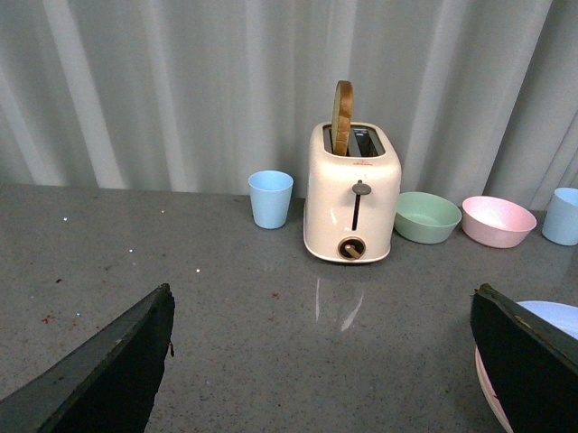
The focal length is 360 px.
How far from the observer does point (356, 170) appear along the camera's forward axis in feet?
1.578

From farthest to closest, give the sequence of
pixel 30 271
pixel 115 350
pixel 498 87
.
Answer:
pixel 498 87
pixel 30 271
pixel 115 350

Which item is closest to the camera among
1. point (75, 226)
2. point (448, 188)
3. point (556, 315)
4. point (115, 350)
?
point (115, 350)

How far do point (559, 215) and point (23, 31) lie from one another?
0.989 m

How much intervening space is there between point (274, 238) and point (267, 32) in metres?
0.343

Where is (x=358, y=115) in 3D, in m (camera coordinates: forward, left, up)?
(0.688, -0.133, 0.205)

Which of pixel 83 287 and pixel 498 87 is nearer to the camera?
pixel 83 287

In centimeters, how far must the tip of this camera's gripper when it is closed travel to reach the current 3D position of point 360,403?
32.3

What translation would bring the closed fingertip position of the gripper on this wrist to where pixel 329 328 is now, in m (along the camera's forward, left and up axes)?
(0.355, -0.042, -0.114)

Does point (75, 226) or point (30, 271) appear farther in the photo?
point (75, 226)

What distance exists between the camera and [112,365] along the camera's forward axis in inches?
2.71

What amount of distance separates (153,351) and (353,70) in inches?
25.16

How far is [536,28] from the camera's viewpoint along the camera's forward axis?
0.541 metres

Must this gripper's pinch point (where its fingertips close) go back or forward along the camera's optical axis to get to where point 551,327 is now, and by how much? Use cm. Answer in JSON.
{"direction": "back", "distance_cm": 2.2}

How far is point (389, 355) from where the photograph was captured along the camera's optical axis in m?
0.423

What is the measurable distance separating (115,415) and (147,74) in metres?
0.683

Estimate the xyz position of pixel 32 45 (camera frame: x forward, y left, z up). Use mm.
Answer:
(638, 456, 315)

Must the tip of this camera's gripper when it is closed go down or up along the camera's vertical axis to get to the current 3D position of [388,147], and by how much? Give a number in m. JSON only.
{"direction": "up", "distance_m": 0.136}

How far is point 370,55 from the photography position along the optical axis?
0.631 metres

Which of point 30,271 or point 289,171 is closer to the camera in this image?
point 30,271

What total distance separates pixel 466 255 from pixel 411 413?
1.071 feet

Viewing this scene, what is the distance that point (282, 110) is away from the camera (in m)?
0.677

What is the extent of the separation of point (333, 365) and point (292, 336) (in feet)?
0.207

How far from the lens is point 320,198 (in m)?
0.508

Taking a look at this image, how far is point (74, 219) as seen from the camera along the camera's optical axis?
26.06 inches

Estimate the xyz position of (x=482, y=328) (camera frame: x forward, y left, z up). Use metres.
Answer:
(0.094, -0.051, -0.028)

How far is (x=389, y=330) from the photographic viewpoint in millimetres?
457
